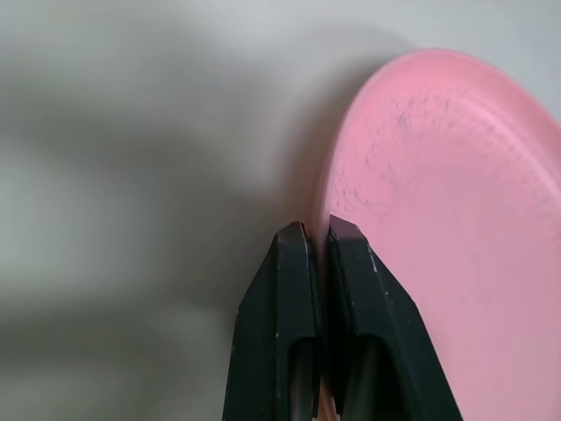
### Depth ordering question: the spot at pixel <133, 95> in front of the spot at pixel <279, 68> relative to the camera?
yes

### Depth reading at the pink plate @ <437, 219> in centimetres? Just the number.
14.1

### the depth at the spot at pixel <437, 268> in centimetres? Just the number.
13.4

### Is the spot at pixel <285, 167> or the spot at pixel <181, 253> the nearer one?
spot at pixel <181, 253>

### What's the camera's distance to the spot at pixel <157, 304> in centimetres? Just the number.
8.6

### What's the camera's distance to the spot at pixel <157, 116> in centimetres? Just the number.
9.8

